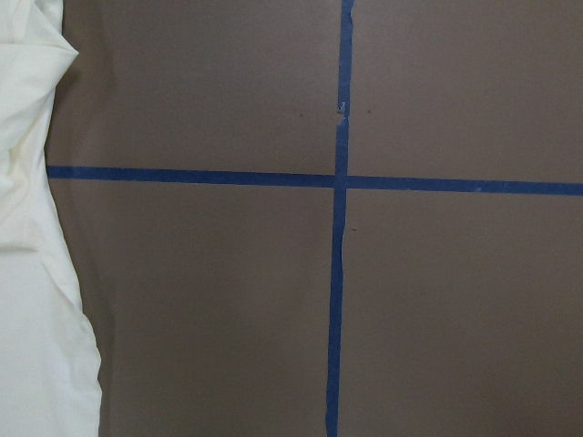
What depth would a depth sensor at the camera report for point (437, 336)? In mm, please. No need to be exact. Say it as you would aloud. Three hundred thirty-seven millimetres.
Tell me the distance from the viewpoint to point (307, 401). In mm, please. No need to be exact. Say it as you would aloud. Three hundred thirty-two millimetres.
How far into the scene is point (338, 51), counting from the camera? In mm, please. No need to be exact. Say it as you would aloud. Three hundred thirty-seven millimetres.
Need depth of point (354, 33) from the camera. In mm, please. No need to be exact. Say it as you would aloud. Three hundred thirty-seven millimetres.
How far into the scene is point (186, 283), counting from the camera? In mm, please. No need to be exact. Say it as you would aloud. Three hundred twenty-nine millimetres.
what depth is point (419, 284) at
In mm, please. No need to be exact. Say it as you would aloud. Three hundred thirty-seven millimetres.
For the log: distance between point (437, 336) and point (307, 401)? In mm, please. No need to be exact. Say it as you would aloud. One hundred sixteen millimetres.
